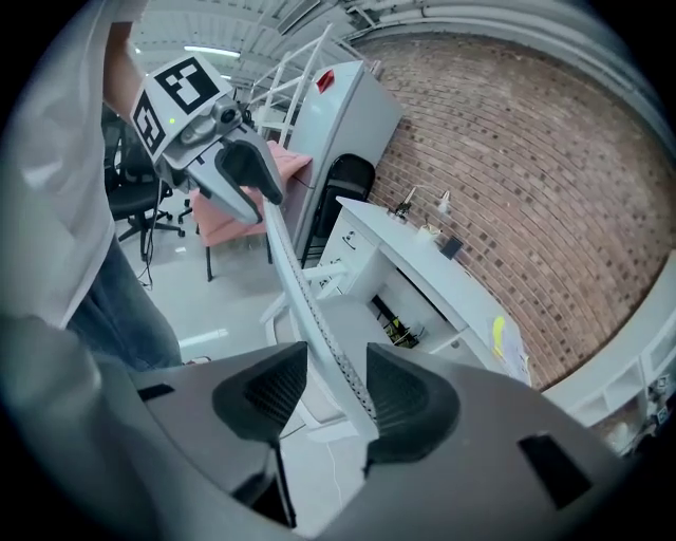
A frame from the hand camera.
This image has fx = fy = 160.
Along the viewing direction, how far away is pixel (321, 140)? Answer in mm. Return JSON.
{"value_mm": 814}
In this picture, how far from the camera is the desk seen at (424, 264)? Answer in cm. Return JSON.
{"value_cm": 62.2}
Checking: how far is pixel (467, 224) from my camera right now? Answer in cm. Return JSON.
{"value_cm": 83.0}
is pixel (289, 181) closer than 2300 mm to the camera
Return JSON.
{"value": true}
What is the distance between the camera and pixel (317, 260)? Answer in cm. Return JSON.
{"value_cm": 147.3}
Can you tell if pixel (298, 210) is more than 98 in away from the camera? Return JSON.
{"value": false}
